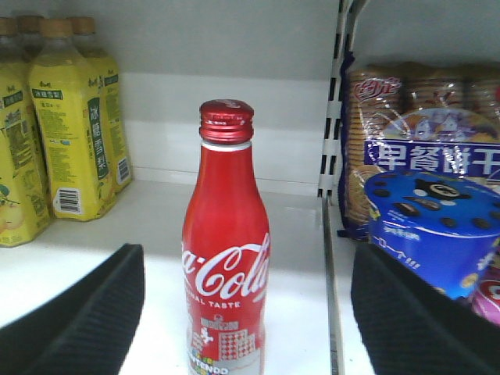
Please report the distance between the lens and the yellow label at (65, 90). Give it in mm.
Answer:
387 mm
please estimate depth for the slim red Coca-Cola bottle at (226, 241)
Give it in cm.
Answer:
20.2 cm
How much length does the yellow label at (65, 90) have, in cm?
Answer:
16.9 cm
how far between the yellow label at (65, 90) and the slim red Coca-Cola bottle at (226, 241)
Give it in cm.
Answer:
27.9 cm
